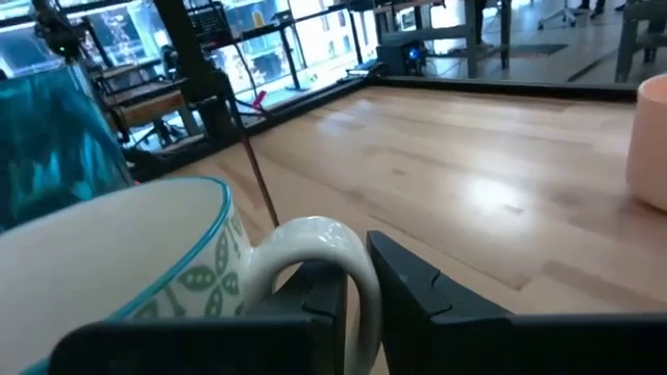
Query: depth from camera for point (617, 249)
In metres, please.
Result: Approximately 0.242 metres.
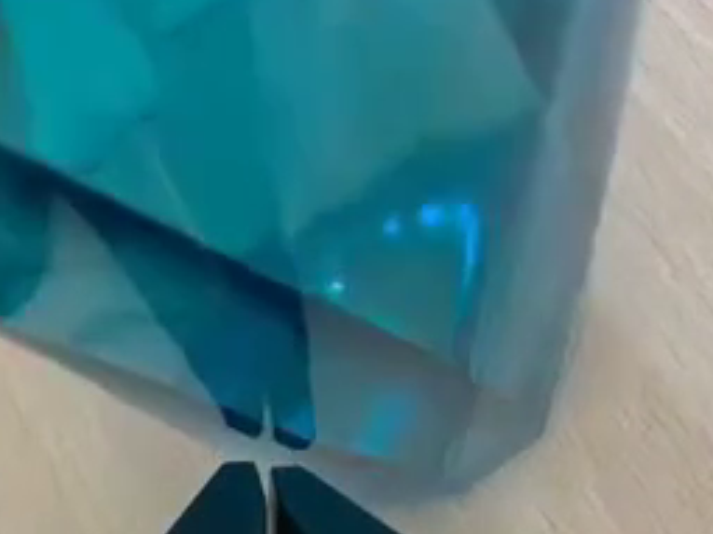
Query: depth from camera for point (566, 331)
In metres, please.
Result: Approximately 0.168 metres.
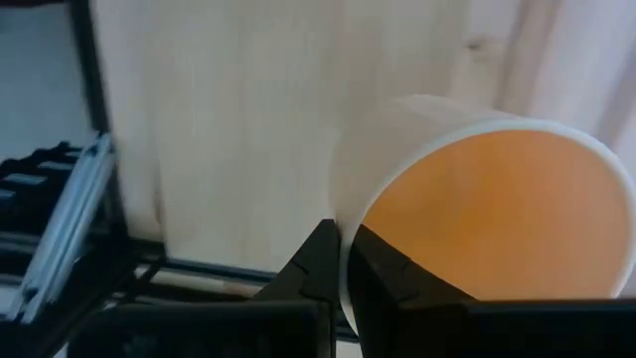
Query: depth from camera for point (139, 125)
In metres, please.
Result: Approximately 0.278 metres.
